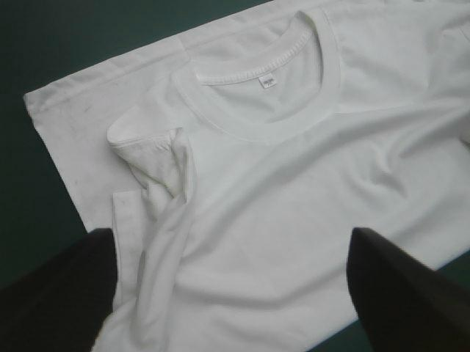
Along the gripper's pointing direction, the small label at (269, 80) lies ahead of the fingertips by 294 millimetres.
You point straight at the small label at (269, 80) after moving 42 millimetres right and 12 millimetres up.
